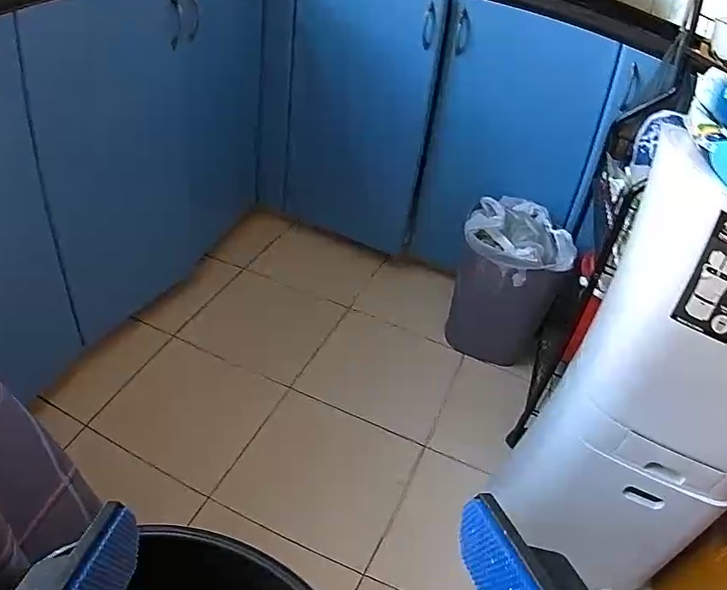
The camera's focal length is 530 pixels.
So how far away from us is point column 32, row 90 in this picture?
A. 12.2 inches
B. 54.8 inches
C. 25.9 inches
C. 25.9 inches
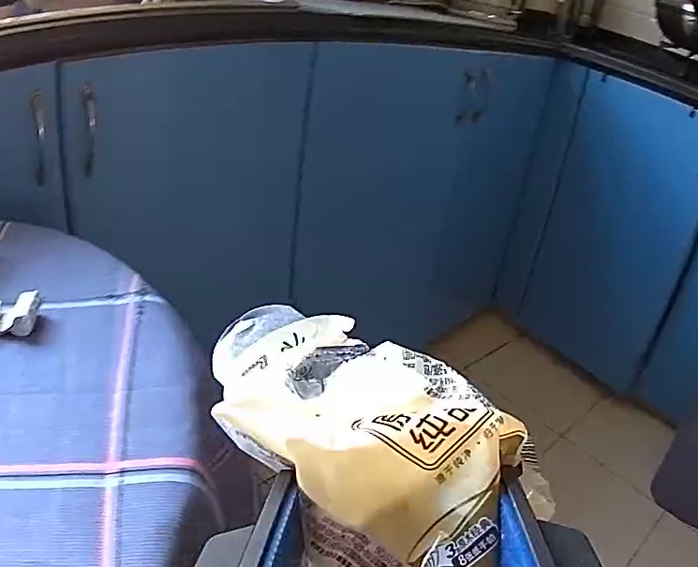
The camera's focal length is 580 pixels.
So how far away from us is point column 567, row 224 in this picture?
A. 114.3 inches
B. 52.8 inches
B. 52.8 inches
